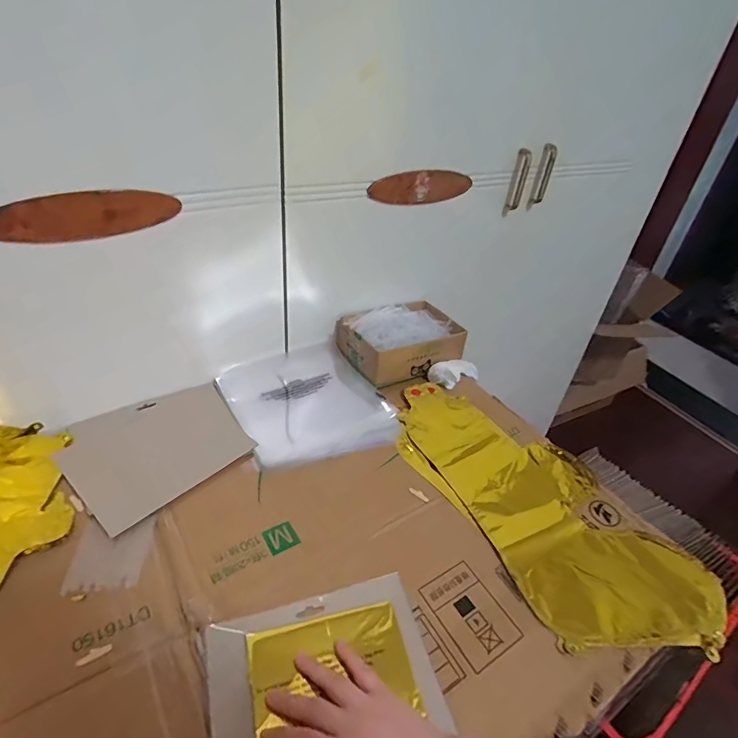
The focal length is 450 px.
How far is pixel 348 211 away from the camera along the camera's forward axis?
0.727 m

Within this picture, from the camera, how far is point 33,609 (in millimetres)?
429

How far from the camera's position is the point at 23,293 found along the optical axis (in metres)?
0.571

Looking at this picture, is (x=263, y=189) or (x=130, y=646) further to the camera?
(x=263, y=189)

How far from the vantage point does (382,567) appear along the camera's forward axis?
1.648 ft

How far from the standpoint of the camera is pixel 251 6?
52.3 cm

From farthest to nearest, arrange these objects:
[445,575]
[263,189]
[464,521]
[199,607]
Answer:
[263,189] > [464,521] > [445,575] > [199,607]

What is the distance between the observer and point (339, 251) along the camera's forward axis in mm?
789

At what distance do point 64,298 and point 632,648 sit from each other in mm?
781

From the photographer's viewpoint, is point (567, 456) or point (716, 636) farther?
point (567, 456)

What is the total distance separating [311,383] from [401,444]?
19.0 cm

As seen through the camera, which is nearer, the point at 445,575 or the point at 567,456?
the point at 445,575

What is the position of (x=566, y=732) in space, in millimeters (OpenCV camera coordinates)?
(174, 320, 400)

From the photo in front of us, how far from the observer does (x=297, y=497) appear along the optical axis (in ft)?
1.848

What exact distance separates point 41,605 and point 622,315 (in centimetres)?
212.6

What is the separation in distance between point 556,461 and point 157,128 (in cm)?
73.2

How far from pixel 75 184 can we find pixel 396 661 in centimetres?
71.6

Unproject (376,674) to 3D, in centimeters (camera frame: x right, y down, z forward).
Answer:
(0.7, 27.6, 40.9)

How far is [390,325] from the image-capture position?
0.772 m

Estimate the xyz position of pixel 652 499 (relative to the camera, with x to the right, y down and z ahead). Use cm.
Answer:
(59.8, 27.6, 95.8)

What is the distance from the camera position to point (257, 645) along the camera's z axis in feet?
1.373

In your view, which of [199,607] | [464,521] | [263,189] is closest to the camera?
[199,607]

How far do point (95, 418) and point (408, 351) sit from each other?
46.7 centimetres
